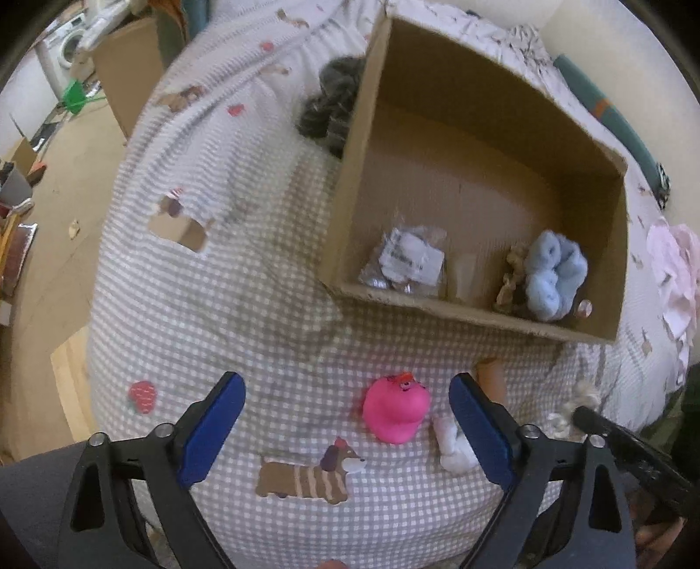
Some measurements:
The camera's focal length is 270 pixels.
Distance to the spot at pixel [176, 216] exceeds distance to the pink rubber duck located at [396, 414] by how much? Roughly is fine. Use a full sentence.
The distance from the camera to the spot at pixel [176, 216] exceeds that to the pink rubber duck located at [396, 414] by 30 millimetres.
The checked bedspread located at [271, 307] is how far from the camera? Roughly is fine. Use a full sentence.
The checked bedspread located at [271, 307] sits 176 millimetres from the camera.
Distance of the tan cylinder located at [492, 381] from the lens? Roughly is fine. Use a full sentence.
The camera sees the tan cylinder located at [492, 381] at a depth of 196 millimetres.
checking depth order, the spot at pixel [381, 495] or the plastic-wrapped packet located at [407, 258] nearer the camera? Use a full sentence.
Between the spot at pixel [381, 495] and the plastic-wrapped packet located at [407, 258], the lens is nearest to the spot at pixel [381, 495].
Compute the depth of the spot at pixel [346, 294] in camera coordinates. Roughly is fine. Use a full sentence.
The distance between the lens and the spot at pixel [346, 294] is 117 millimetres.
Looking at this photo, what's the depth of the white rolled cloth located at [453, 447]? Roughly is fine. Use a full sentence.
From the look of it, the white rolled cloth located at [453, 447] is 166 millimetres from the camera.
